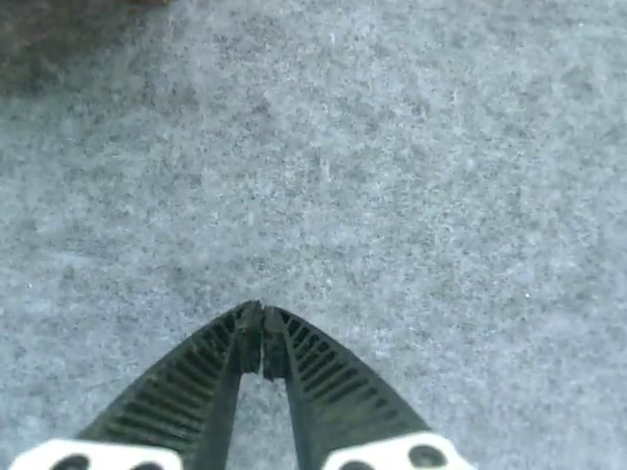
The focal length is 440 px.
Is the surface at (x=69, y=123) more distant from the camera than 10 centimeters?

Yep

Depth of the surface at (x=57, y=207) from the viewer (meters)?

0.144 meters

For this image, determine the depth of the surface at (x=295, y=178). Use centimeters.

14.7 centimeters

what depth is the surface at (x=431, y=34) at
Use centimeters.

15.5 centimeters

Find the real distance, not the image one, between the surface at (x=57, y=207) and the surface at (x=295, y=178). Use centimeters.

7.8 centimeters

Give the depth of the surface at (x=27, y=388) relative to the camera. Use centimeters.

13.6 centimeters

